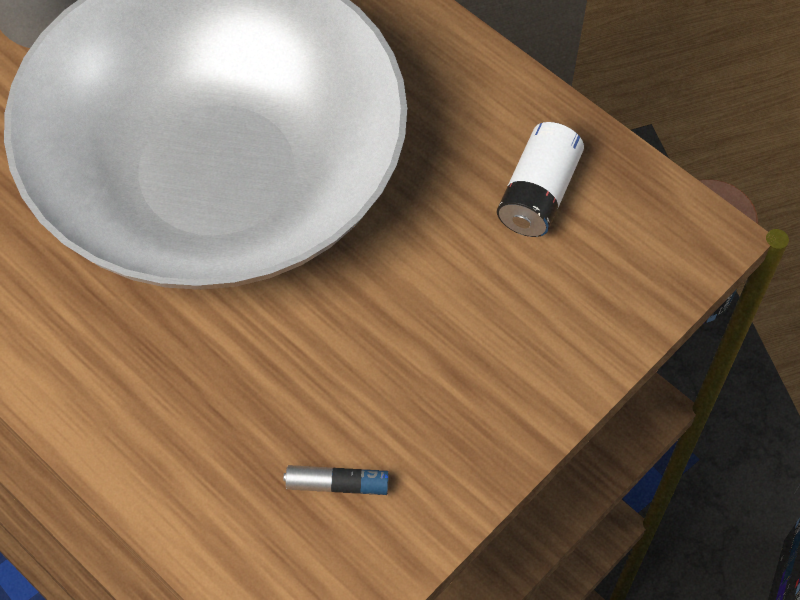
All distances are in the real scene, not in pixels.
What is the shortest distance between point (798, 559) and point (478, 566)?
1.347 ft

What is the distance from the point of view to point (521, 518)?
849 millimetres

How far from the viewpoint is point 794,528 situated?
1.228 metres

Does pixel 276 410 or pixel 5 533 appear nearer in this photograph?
pixel 276 410

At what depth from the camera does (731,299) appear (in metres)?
1.353

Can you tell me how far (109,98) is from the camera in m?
0.731

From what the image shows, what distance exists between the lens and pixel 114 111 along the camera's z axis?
73.2cm

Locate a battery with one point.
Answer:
(336, 480)

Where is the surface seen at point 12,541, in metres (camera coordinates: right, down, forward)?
(-0.322, 0.200, 1.244)

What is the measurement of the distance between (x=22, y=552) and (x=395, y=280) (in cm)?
65.9

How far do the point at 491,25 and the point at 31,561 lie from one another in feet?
2.371

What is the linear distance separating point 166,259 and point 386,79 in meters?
0.132

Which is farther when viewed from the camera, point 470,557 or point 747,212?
point 747,212

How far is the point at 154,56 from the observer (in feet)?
2.429

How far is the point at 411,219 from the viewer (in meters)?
0.717

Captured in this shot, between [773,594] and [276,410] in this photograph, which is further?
[773,594]

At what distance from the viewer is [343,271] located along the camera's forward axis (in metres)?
0.702

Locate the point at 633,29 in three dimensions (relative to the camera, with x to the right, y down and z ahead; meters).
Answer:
(0.425, -0.493, 2.732)
